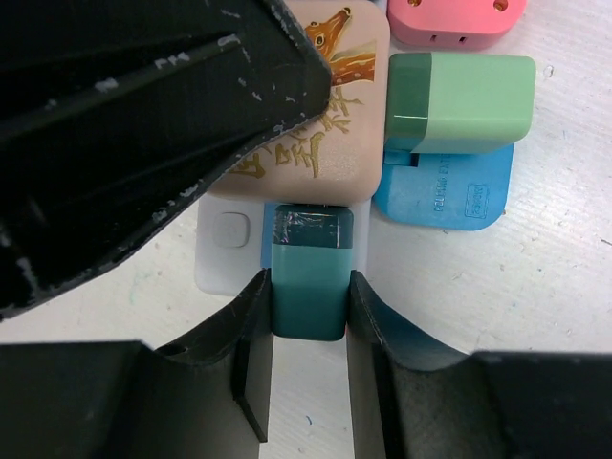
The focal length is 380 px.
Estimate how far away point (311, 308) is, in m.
0.13
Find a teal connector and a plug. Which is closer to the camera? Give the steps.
Teal connector: at (313, 236), depth ≈ 12.9 cm
Plug: at (466, 24), depth ≈ 15.9 cm
Comparison: 12.9 < 15.9
Closer to the camera: teal connector
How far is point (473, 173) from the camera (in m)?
0.16
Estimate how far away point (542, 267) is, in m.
0.17
